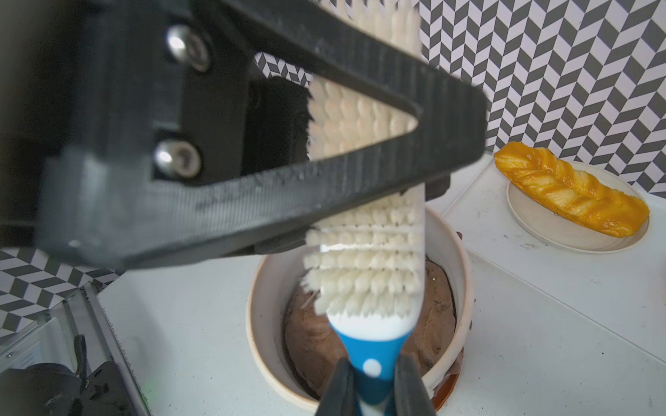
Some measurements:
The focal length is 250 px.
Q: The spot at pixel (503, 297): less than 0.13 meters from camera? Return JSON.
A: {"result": false}
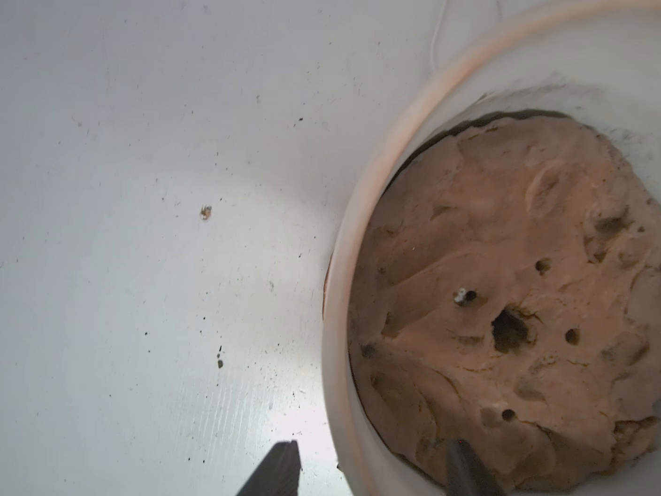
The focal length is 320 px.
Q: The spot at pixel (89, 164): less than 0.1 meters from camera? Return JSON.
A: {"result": false}
